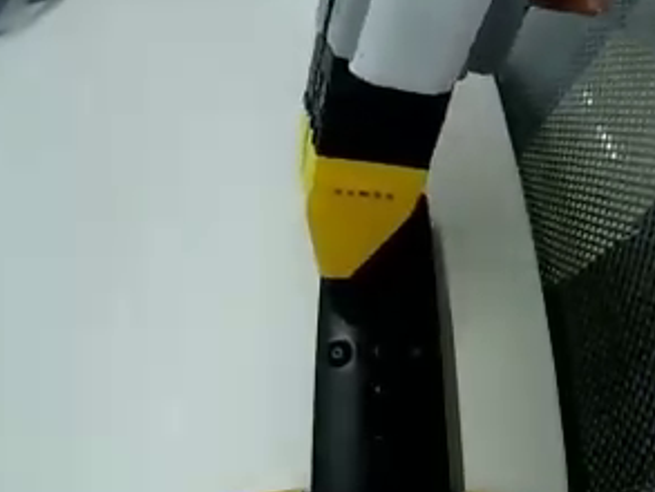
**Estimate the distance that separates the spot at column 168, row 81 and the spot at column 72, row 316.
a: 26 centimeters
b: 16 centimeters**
b

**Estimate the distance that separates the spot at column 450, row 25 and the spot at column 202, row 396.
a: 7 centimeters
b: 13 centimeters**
b

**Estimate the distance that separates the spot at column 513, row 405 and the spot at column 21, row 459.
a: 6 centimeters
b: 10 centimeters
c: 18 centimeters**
c

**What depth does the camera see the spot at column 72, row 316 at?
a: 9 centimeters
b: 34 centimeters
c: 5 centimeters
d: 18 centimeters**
d

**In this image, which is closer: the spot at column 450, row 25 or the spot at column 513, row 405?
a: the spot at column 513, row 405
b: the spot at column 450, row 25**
b

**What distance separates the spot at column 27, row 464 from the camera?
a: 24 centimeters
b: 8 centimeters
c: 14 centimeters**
c

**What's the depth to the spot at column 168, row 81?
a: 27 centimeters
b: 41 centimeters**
a

